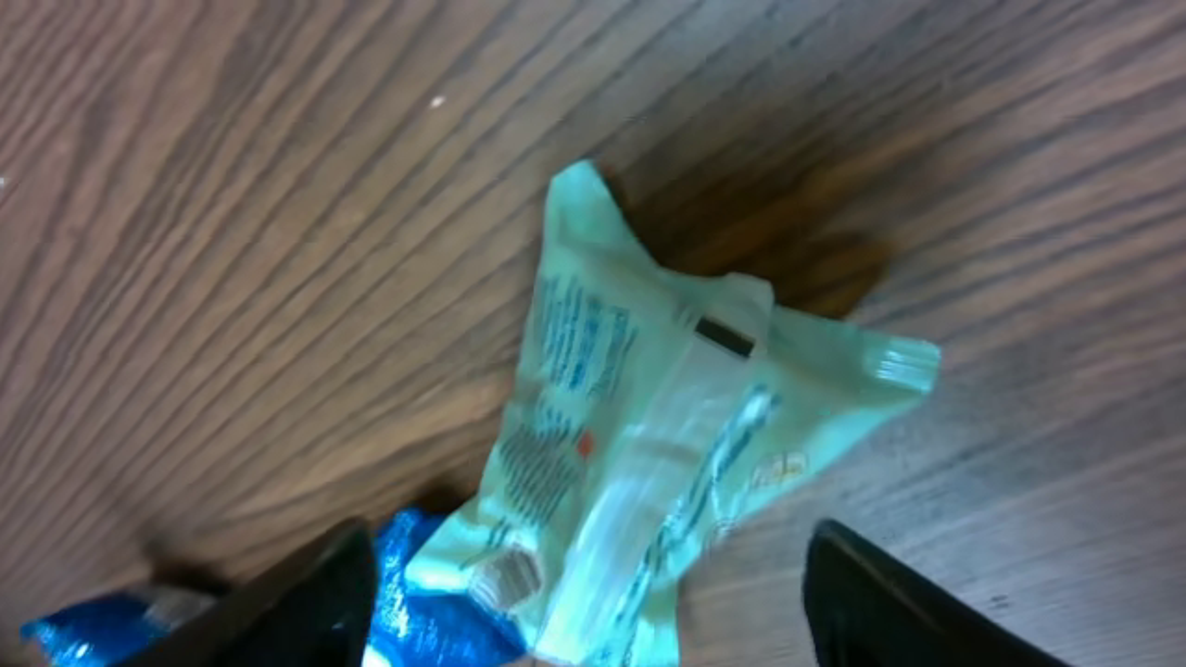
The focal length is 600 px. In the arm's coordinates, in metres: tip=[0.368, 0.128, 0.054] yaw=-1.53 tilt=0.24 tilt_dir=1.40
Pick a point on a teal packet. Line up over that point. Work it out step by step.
Teal packet: pixel (697, 395)
Where the gripper would land: (611, 480)
Offset right in the picture ~ 0.014 m
Offset up in the picture ~ 0.018 m
Picture right, in the arm's axes = (cos(yaw), sin(yaw)) = (cos(-1.53), sin(-1.53)) = (0.041, -0.999)
Picture up, in the arm's axes = (-sin(yaw), cos(yaw)) = (0.999, 0.041)
Move = offset right * picture right + offset up * picture up = 0.014 * (0.041, -0.999) + 0.018 * (0.999, 0.041) = (0.019, -0.013) m
Goal = tip + move = (0.368, 0.128) + (0.019, -0.013) = (0.387, 0.115) m
Distance to move = sqrt(0.019**2 + (-0.013)**2) = 0.023 m
Lined up to begin with (within 0.02 m)? 0.023 >= 0.02, so no
